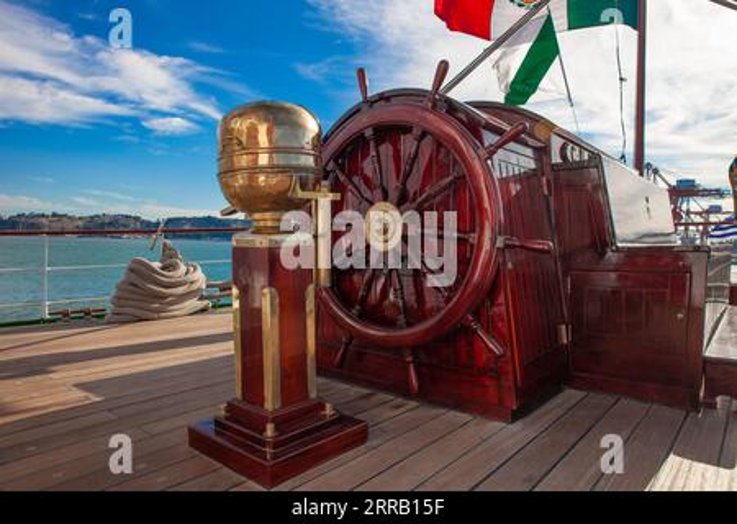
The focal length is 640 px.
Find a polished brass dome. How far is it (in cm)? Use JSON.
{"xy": [267, 159], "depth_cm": 210.4}
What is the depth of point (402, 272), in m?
2.944
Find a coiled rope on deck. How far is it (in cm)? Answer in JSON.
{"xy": [159, 289], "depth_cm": 488.5}
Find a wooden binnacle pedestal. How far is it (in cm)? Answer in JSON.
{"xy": [274, 374], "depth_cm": 219.2}
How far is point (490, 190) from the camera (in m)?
2.558
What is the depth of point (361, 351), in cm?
312.8
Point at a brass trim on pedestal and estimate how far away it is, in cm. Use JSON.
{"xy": [271, 349], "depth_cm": 218.0}
